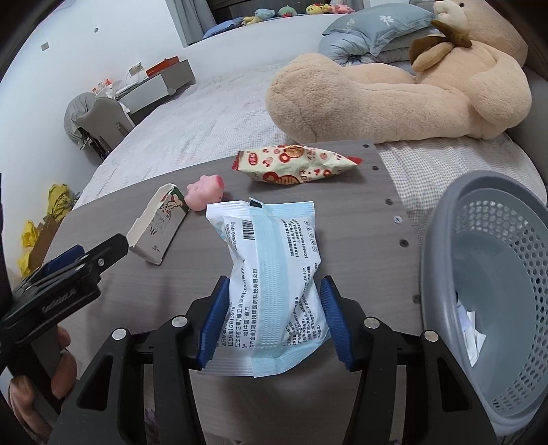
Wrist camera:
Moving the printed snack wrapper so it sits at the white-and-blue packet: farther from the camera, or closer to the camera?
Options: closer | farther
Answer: closer
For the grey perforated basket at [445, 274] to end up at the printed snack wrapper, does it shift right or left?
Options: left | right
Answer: left
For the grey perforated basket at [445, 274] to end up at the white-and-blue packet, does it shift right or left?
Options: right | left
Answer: left
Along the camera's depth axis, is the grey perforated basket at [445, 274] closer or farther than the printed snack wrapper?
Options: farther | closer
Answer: closer
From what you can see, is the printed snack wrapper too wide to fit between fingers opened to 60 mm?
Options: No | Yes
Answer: No
